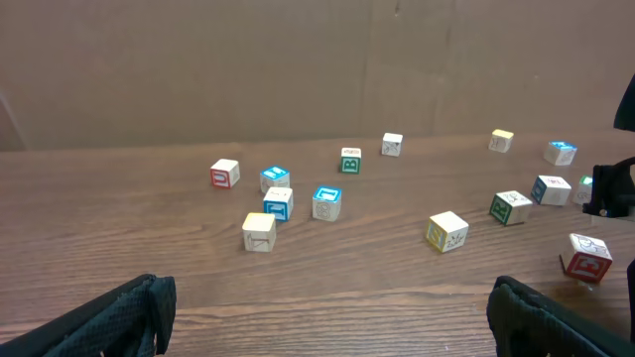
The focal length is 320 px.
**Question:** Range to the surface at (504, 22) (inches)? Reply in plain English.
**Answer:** In this image, the depth of the surface at (504, 22) is roughly 22.4 in.

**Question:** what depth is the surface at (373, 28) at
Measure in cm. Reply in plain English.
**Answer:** The z-distance from the camera to the surface at (373, 28) is 55.3 cm.

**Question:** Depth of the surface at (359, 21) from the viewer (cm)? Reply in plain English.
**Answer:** The distance between the lens and the surface at (359, 21) is 54.6 cm.

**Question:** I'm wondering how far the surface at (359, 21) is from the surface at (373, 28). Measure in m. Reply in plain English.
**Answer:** The surface at (373, 28) and the surface at (359, 21) are 0.027 m apart.

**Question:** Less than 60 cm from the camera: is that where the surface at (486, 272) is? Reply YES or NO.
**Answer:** YES

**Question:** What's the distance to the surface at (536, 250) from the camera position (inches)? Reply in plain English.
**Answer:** The estimated depth of the surface at (536, 250) from the camera is 14.1 in.

